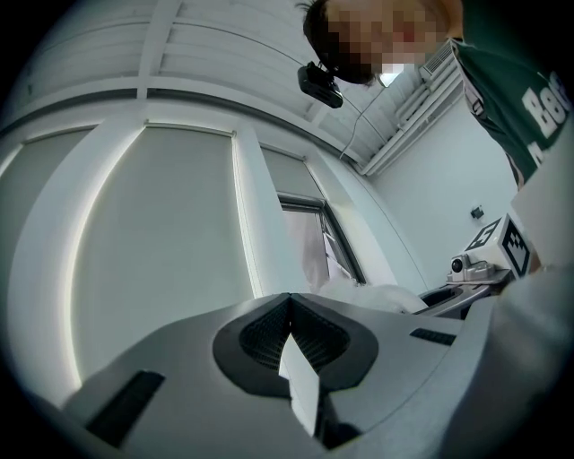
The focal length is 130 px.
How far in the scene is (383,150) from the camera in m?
1.623

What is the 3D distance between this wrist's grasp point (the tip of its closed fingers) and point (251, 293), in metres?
0.450

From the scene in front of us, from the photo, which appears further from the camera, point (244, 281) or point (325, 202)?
point (325, 202)

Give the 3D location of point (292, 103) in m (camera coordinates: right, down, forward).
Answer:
(0.049, -1.320, 1.118)

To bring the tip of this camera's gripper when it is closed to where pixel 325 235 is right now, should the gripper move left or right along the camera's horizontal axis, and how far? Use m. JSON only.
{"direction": "right", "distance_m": 0.324}

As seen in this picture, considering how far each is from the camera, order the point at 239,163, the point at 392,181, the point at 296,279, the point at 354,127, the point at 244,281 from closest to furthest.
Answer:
the point at 296,279 → the point at 244,281 → the point at 239,163 → the point at 354,127 → the point at 392,181

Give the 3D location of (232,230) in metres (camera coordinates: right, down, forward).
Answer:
(-0.251, 0.008, 0.588)

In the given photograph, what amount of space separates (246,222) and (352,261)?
0.854m

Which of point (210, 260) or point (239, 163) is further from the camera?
point (239, 163)

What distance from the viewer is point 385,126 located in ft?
5.075

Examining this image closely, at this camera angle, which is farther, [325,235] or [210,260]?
[325,235]

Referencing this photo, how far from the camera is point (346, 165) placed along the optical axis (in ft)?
5.587

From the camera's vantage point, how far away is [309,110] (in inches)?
47.47

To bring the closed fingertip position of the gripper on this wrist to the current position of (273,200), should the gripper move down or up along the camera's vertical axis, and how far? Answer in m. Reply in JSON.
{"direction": "up", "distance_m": 0.172}

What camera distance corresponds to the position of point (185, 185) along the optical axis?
572 millimetres

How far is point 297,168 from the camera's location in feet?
4.182

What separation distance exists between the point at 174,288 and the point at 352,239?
44.62 inches

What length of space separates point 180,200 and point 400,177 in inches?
105.41

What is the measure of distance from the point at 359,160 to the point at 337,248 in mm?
1612

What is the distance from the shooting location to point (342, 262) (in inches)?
41.57

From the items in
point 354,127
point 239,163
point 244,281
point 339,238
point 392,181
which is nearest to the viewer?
point 244,281

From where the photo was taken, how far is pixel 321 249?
3.981 feet

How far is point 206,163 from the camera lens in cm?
71.6

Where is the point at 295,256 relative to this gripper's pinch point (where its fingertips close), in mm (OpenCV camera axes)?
(17, 40, 339)

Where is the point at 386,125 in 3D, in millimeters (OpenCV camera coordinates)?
(1523, -1623, 1518)

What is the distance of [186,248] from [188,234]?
0.209ft

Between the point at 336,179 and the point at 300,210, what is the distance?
42.9 cm
